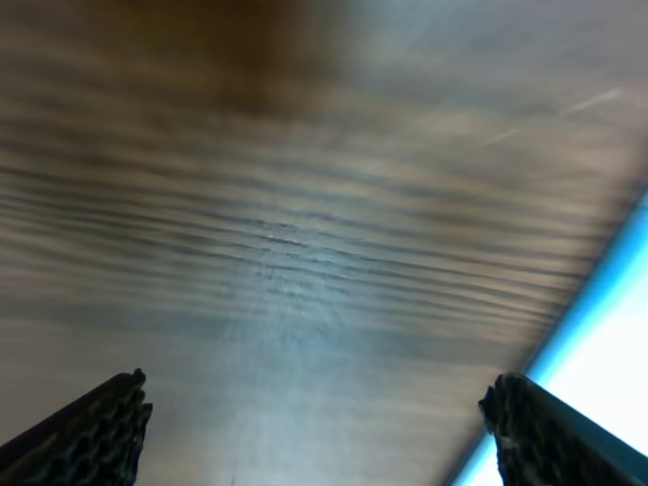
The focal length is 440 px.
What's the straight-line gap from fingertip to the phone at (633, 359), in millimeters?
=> 97
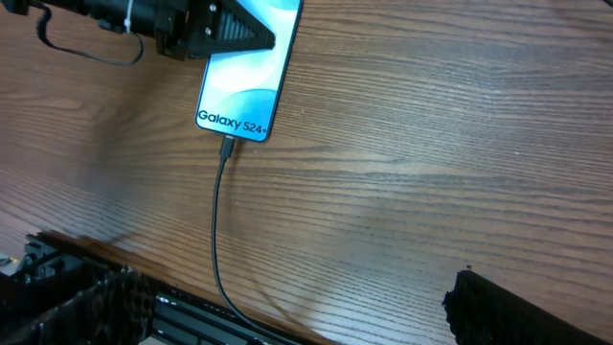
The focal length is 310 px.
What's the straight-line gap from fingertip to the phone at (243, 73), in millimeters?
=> 278
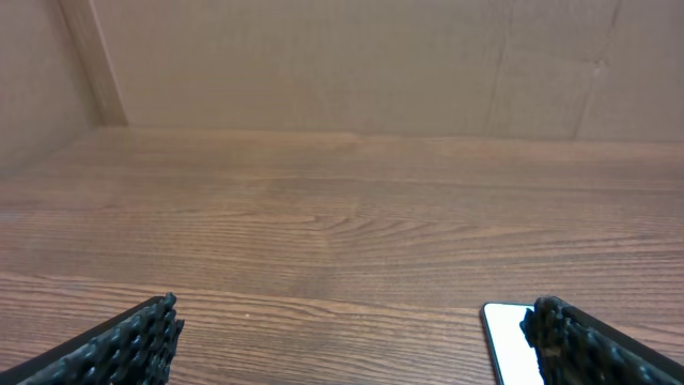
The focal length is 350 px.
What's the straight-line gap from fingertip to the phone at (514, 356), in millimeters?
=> 224
